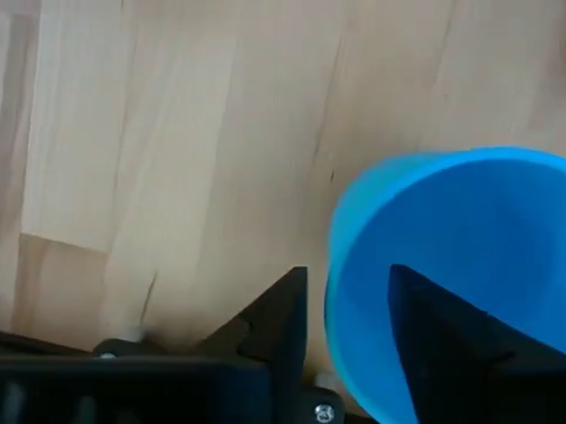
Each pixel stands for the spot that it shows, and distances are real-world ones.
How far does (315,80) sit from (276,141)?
3.3cm

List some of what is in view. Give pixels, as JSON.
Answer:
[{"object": "blue mug", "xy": [489, 272]}]

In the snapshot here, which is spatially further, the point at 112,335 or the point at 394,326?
the point at 112,335

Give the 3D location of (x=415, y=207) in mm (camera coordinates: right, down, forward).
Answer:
(53, -2, 150)

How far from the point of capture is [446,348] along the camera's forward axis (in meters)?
0.07

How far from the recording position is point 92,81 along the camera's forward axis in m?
0.18

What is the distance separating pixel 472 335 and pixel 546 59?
166mm

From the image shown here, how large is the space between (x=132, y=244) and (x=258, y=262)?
0.06 metres

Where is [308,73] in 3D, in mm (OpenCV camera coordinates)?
(12, -64, 176)

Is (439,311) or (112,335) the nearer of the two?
(439,311)

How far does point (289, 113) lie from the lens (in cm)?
18.0

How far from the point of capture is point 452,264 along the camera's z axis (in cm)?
14.9

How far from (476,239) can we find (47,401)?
5.62 inches

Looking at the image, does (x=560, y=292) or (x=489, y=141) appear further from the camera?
(x=489, y=141)

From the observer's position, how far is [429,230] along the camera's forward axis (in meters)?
0.15

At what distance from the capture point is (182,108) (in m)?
0.18

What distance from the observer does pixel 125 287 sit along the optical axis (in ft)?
0.65

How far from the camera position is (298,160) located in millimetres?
183
